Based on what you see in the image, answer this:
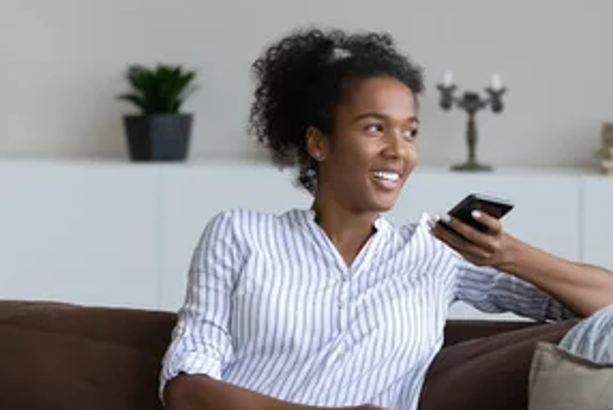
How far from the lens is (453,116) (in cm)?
588

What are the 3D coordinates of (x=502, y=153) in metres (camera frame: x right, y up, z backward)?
(0.57, 0.15, -5.87)

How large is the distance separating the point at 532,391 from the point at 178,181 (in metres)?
2.67

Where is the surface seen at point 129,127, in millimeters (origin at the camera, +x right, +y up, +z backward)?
(-504, 220, -5772)

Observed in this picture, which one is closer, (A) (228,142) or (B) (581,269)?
(B) (581,269)

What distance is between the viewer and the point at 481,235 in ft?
10.5

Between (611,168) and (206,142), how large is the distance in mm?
1258

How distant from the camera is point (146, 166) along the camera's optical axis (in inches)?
222

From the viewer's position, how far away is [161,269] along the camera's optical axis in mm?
5580

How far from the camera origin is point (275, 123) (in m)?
3.40

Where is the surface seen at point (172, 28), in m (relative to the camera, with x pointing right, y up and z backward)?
(-0.40, 0.52, -6.01)

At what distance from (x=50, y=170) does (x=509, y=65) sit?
1354 mm

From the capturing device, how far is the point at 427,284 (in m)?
3.23

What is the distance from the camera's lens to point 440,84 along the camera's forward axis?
230 inches

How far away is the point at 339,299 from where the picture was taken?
3.17 m

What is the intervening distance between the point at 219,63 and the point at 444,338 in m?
2.75

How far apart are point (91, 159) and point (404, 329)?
2914 mm

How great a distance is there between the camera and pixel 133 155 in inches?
228

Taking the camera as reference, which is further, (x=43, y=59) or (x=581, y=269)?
(x=43, y=59)

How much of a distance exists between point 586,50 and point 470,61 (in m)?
0.34

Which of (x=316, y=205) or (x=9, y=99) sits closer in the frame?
(x=316, y=205)
